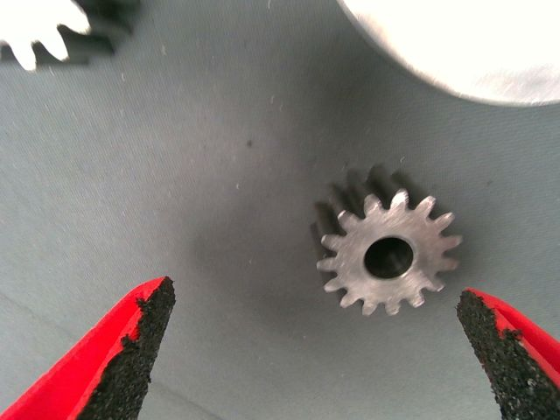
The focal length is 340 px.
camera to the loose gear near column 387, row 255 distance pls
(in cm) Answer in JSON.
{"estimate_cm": 10.6}
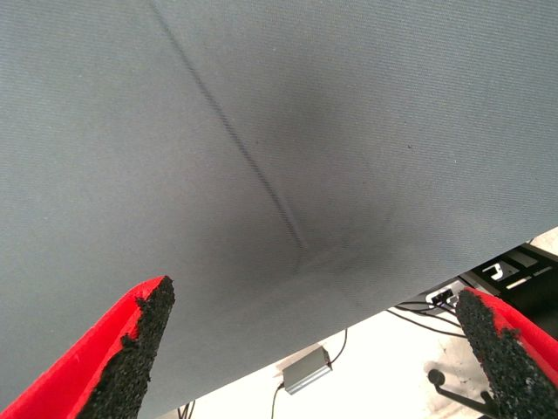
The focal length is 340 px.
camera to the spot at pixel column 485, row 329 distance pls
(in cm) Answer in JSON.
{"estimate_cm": 8.5}
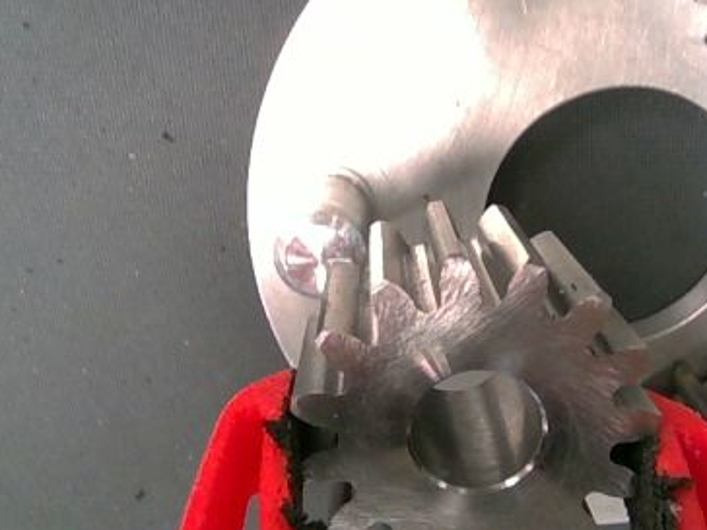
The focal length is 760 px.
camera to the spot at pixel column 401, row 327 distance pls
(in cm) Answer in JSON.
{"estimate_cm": 8.1}
